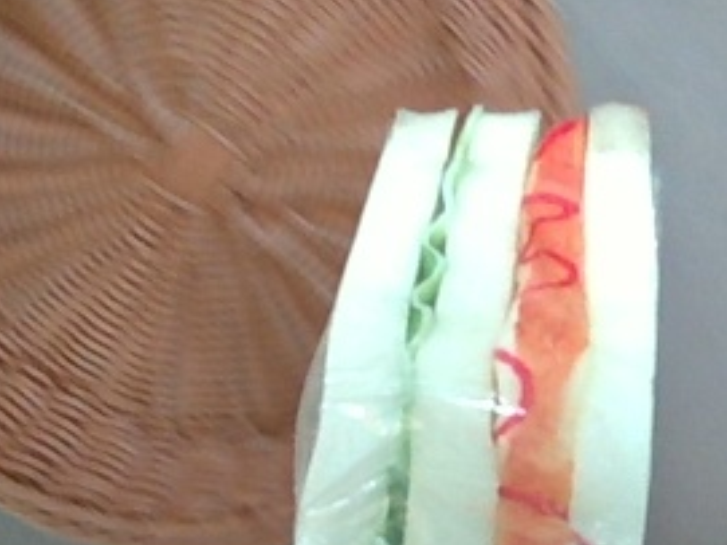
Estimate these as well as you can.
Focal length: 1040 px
### Depth check: which is nearer the camera, the basket at (65, 167) or pixel (478, 353)?
[A] the basket at (65, 167) [B] pixel (478, 353)
[B] pixel (478, 353)

### which is deeper pixel (720, 103) or pixel (529, 447)
[A] pixel (529, 447) [B] pixel (720, 103)
[B] pixel (720, 103)

### Tell me the depth offset from pixel (513, 310) to pixel (666, 191).
[A] 264 mm [B] 384 mm
[A] 264 mm

### Work out how far pixel (1, 237) is from the camera's viewpoint.
[A] 450 mm [B] 226 mm
[A] 450 mm

### Estimate the camera's range to pixel (87, 218).
[A] 290 mm [B] 443 mm
[B] 443 mm

### Find the distance between pixel (87, 218) and pixel (1, 237).
[A] 74 mm [B] 37 mm [C] 147 mm
[B] 37 mm

